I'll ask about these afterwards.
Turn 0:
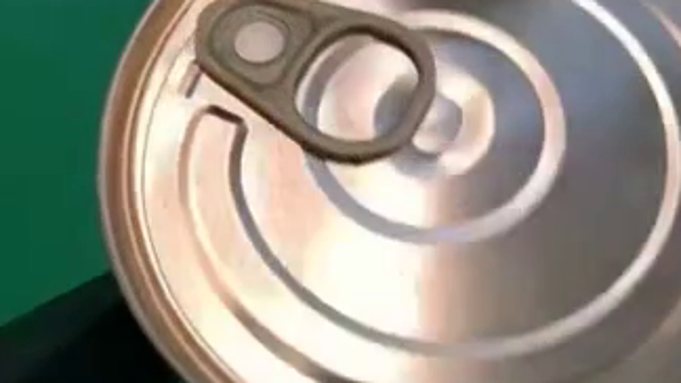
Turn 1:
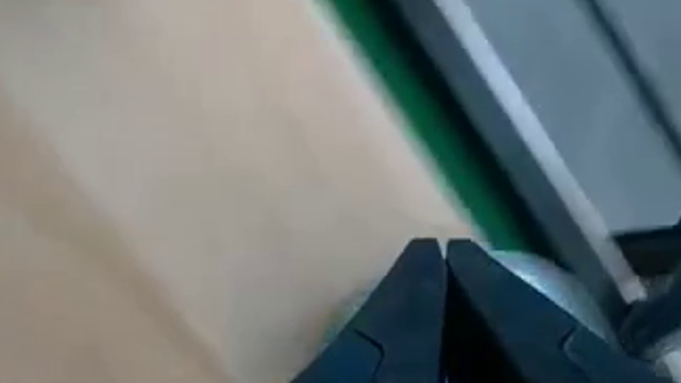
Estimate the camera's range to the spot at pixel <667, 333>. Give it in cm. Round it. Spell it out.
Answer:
Thirty centimetres
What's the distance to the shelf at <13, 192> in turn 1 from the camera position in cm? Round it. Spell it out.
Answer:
Seventeen centimetres
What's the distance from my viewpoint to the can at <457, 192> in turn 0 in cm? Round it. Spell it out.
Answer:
Nine centimetres
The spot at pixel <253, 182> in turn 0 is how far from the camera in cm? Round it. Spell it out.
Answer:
Nine centimetres
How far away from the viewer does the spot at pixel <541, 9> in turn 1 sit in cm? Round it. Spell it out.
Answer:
One hundred sixty-one centimetres
